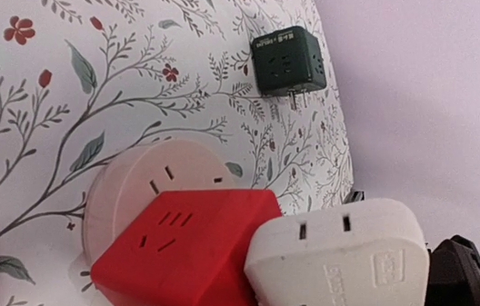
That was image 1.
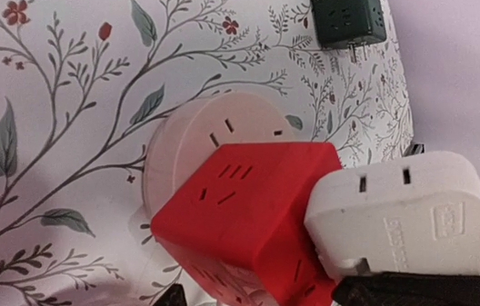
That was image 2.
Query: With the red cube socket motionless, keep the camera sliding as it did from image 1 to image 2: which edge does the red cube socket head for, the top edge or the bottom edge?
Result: The top edge
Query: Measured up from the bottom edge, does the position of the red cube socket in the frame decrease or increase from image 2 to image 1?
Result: Decrease
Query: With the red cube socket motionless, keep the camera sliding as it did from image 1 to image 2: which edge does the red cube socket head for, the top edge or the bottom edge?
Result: The top edge
